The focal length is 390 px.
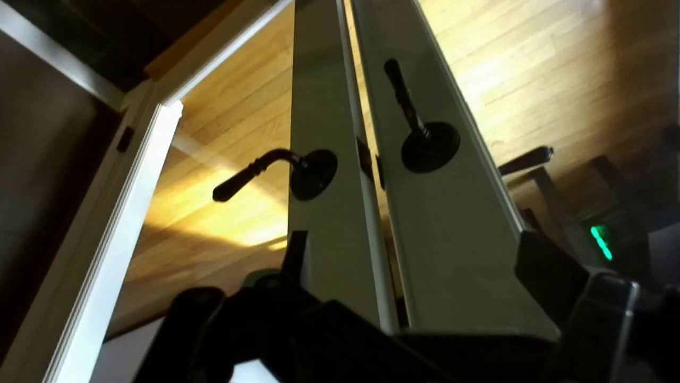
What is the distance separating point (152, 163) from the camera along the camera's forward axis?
1258 mm

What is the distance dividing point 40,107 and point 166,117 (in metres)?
0.399

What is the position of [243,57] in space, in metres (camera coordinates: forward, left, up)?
(1.430, 0.367, 0.505)

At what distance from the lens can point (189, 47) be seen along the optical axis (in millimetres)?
1608

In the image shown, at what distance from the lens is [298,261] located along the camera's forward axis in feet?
0.427

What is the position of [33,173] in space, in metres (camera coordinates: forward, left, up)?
(1.220, 0.968, 0.068)

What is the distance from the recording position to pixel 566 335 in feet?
0.281

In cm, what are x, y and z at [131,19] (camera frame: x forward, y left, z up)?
(155.4, 84.3, 69.9)

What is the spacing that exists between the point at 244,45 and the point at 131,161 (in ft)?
1.837

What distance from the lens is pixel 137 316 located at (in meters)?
3.184

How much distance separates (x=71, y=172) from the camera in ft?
4.401

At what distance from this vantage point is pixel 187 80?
58.54 inches

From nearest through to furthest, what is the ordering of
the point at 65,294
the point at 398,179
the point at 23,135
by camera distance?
the point at 398,179 → the point at 65,294 → the point at 23,135

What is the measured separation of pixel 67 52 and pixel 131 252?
996 millimetres

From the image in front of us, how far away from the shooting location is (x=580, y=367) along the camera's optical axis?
0.241 ft

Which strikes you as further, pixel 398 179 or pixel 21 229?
pixel 21 229

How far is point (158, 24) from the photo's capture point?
1.583 metres

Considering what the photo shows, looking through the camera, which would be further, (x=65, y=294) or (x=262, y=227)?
(x=262, y=227)

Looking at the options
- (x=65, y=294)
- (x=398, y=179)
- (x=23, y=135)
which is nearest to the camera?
(x=398, y=179)

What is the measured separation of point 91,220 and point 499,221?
1.088m

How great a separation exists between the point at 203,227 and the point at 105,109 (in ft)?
2.938

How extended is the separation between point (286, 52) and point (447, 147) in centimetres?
114.4

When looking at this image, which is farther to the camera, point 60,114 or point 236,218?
point 236,218
